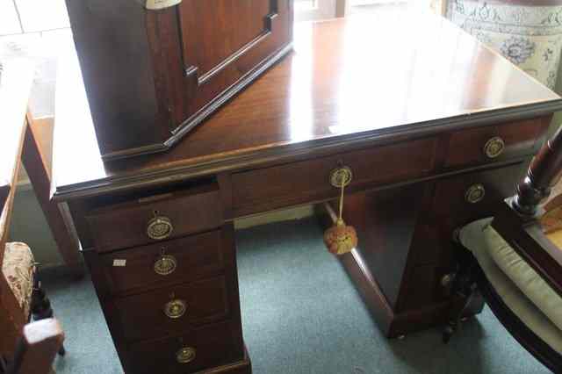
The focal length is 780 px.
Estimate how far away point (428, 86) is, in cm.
193.3
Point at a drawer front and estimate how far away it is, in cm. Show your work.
Location: (320, 169)
Endpoints: (234, 196), (435, 152)
Apparent size = sqrt((435 - 234)**2 + (196 - 152)**2) = 206 px
Real size ~ 47.6 cm
Depth = focal length * real size / apparent size = 780 * 47.6 / 206 = 180.2 cm
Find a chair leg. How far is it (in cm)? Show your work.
Location: (460, 291)
Endpoints: (447, 342), (457, 232)
Apparent size = sqrt((457 - 447)**2 + (342 - 232)**2) = 110 px
Real size ~ 30.4 cm
Depth = focal length * real size / apparent size = 780 * 30.4 / 110 = 215.6 cm
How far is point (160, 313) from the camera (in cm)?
191.3
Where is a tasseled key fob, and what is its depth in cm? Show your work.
Location: (340, 229)
Endpoints: (340, 255), (341, 167)
Apparent size = sqrt((341 - 340)**2 + (255 - 167)**2) = 88 px
Real size ~ 21.7 cm
Depth = focal length * real size / apparent size = 780 * 21.7 / 88 = 192.3 cm
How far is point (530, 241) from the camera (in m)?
1.793
